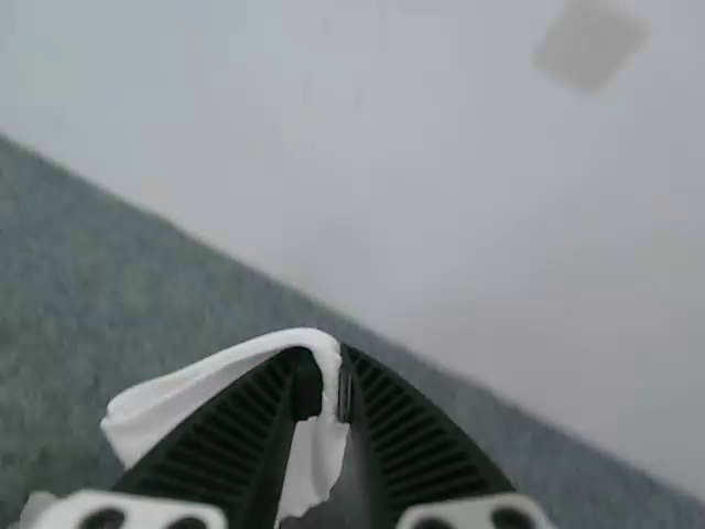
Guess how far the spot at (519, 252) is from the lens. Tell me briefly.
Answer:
The camera is separated from the spot at (519, 252) by 44.3 centimeters.
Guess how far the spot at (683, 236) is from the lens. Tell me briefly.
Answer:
The camera is separated from the spot at (683, 236) by 38.4 centimeters.
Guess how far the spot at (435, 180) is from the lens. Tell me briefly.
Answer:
The camera is separated from the spot at (435, 180) by 43.2 centimeters.
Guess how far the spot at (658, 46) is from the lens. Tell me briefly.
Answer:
The camera is separated from the spot at (658, 46) by 32.2 centimeters.
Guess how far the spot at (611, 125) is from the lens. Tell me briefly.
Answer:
The camera is separated from the spot at (611, 125) by 35.7 centimeters.
